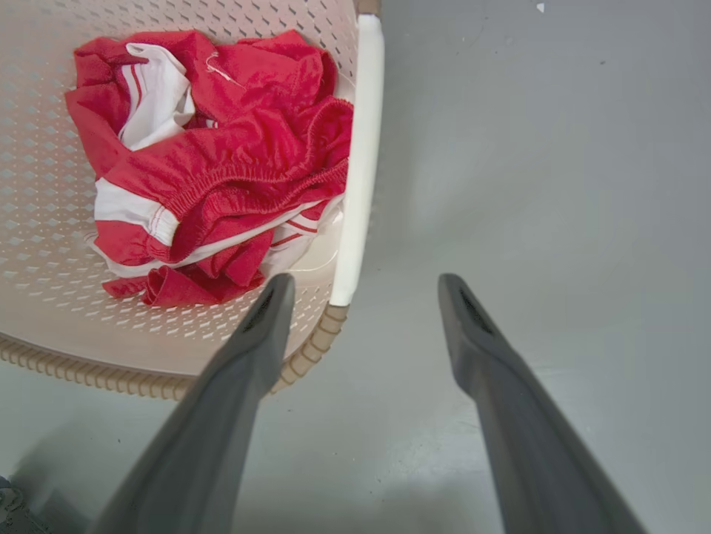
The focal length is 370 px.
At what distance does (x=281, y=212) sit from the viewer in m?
0.272

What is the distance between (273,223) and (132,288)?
0.122 metres

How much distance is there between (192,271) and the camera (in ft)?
0.950

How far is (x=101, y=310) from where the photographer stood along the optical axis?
25.8 centimetres

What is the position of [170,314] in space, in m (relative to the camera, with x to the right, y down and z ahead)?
(-0.135, 0.034, 0.267)

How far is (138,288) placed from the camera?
28.3 centimetres

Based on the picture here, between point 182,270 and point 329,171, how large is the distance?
0.137 meters

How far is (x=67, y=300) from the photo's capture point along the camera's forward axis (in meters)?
0.262

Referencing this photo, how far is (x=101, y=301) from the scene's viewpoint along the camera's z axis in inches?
10.59

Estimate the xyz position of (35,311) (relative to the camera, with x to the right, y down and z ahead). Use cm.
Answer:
(-21.8, 3.0, 24.4)

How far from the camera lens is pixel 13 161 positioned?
26.9 centimetres

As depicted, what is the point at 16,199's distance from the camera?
27.2 cm

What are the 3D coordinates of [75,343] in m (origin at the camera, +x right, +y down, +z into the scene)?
(-0.169, 0.046, 0.219)

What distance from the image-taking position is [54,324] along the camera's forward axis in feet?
0.768
